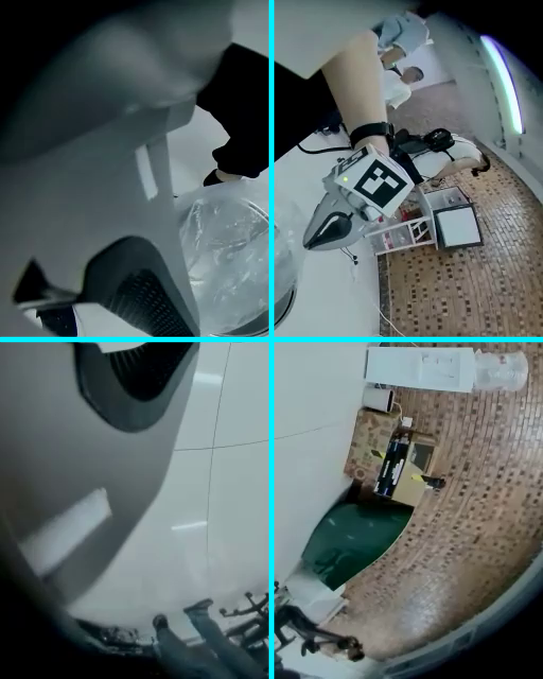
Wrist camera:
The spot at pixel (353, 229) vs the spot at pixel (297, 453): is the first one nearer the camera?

yes

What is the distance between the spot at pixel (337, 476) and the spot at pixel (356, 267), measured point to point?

1.76 metres

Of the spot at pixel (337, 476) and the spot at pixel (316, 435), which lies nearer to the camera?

the spot at pixel (316, 435)

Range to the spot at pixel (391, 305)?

1.53 metres

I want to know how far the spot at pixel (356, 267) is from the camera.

1.22 metres

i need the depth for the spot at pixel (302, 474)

0.75 metres

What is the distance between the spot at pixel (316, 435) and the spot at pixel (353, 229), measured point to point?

0.95 metres

